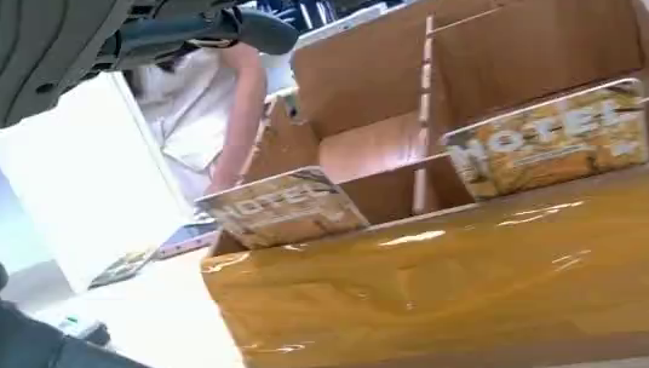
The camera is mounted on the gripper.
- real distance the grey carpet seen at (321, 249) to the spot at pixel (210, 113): Grey carpet not found
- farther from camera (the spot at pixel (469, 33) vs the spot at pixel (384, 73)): The spot at pixel (384, 73)
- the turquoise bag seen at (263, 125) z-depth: Not in this picture
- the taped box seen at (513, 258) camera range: 17 cm
